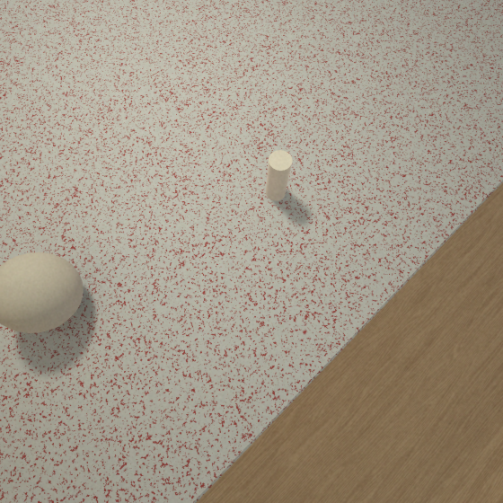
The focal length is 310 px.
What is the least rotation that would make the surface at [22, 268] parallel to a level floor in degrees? approximately 24°
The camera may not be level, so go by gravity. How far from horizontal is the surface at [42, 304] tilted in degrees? approximately 49°
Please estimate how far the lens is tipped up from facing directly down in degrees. approximately 18°
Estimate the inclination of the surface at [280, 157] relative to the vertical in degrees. approximately 90°
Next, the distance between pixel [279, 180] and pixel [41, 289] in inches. approximately 8.4 inches
